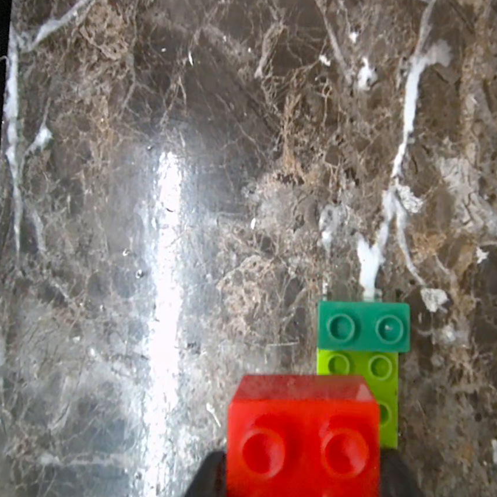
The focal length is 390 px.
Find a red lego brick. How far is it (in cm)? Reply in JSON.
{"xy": [303, 423], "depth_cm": 8.1}
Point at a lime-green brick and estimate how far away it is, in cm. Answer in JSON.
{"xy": [377, 365], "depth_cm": 14.0}
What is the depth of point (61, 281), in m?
0.169
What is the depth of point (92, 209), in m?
0.170
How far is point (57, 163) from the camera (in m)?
0.172
